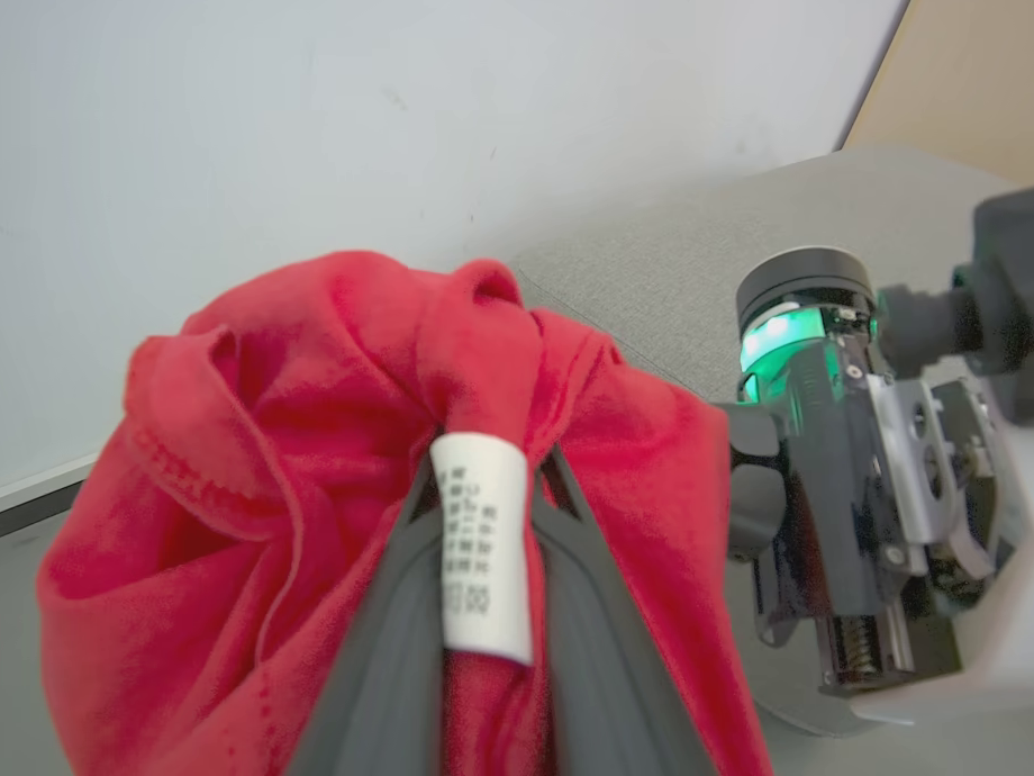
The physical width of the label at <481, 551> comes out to 11 mm.
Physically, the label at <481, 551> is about 30 mm in length.
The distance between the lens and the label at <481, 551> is 74 mm.
